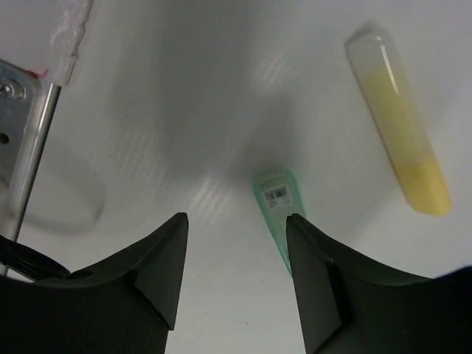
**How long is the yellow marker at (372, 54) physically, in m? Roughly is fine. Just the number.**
0.12

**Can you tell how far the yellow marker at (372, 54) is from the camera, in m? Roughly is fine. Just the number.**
0.16

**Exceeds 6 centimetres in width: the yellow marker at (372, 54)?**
no

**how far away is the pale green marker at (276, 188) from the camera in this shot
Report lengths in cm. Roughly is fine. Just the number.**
18

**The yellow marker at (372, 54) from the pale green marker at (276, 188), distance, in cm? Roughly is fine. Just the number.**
9

